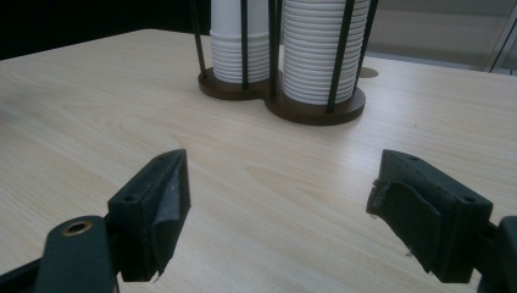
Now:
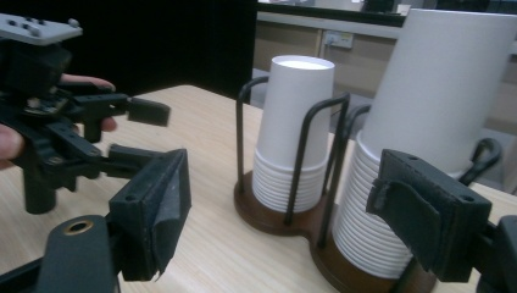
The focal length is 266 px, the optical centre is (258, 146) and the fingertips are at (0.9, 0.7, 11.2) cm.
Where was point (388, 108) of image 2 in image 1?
out of view
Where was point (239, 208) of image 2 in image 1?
[203, 86]
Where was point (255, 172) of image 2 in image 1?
[212, 53]
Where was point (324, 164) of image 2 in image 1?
[267, 32]
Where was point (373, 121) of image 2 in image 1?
out of view
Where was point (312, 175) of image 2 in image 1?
[259, 43]
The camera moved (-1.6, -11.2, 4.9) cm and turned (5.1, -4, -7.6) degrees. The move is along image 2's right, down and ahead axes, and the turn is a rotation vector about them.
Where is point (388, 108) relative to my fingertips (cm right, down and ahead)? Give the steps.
Match in image 1: out of view, so can't triangulate
Estimated depth ≈ 16.8 cm
Right of the camera = (x − centre x) × depth ÷ focal length = (388 − 258) × 16.8 ÷ 266 = 8.2 cm
Down from the camera = (y − centre y) × depth ÷ focal length = (108 − 146) × 16.8 ÷ 266 = -2.4 cm
Offset = (right, down, depth) − fingertips = (8.2, -2.4, 16.8) − (0.9, 0.7, 11.2) = (7.3, -3.1, 5.6) cm
Between the fingers? no
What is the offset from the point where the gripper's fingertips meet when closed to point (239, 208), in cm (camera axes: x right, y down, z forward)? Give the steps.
Match in image 1: (203, 86)
Lens distortion: small
Corrected for the turn = (203, 86) rotated by (-5.1, 4, 7.6) degrees = (229, 106)
Parallax in y = 106 − 208 = -102 px
Pixels from centre = 106 − 146 = -40 px
Depth = (focal length × move down − pixels from centre × move ahead) ÷ parallax = (266 × (-11.2) − (-40) × 4.9) ÷ (-102) = (-2979.2 − (-196)) ÷ (-102) = -2783.2 ÷ (-102) = 27.3 cm
Right of the camera = (x − centre x) × depth ÷ focal length = (239 − 258) × 27.3 ÷ 266 = -2.0 cm
Down from the camera = (y − centre y) × depth ÷ focal length = (208 − 146) × 27.3 ÷ 266 = 6.4 cm
Offset = (right, down, depth) − fingertips = (-2.0, 6.4, 27.3) − (0.9, 0.7, 11.2) = (-2.9, 5.7, 16.1) cm
Between the fingers? no
